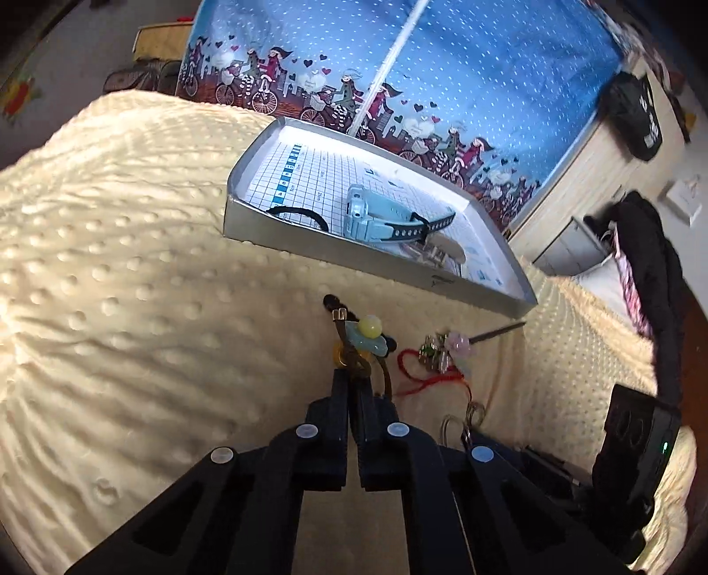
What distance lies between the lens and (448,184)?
400 millimetres

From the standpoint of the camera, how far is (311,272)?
0.193 metres

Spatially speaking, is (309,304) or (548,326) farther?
(548,326)

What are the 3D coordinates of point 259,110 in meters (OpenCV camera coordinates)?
(-0.316, -0.696, 0.733)

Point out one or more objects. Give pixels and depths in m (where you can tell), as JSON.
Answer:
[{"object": "cream dotted blanket", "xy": [132, 309], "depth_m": 0.106}, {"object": "light blue watch", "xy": [376, 217], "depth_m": 0.212}, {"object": "black hair tie", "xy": [302, 212]}, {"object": "silver tray", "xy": [376, 261], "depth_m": 0.208}]

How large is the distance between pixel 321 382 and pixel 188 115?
0.366m

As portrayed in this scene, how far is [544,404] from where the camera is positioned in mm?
232

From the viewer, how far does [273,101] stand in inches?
27.86

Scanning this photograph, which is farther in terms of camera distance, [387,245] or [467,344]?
[387,245]

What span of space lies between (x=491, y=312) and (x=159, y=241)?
0.314m

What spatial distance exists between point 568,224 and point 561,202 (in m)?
0.126

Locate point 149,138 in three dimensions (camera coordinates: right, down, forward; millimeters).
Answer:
(-206, -175, 182)

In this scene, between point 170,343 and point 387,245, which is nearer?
point 170,343

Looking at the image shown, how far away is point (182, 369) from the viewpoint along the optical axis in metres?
0.107

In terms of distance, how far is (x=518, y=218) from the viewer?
1.010m

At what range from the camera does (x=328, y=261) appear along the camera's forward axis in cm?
20.5

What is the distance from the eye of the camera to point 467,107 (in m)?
0.644

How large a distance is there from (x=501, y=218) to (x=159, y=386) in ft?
4.067
